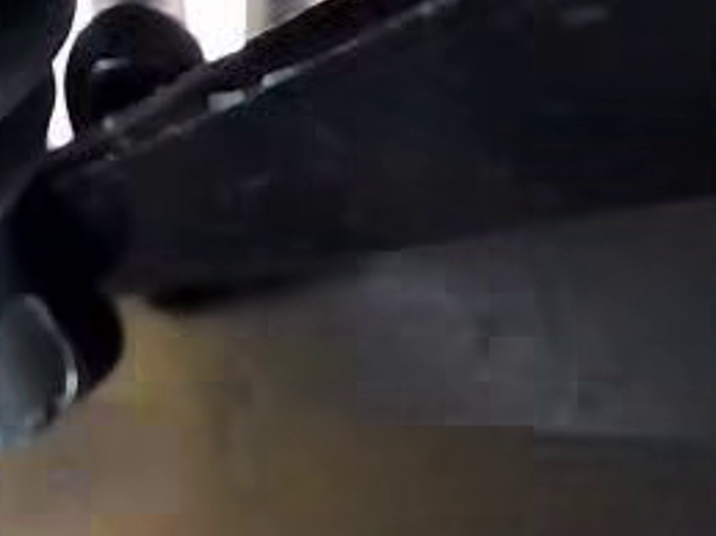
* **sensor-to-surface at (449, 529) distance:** 79 millimetres
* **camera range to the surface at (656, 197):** 70 millimetres
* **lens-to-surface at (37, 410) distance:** 90 millimetres
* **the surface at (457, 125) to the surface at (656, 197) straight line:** 16 millimetres
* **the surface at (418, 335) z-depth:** 81 millimetres
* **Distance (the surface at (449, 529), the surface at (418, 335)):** 17 millimetres
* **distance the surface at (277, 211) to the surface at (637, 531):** 39 millimetres
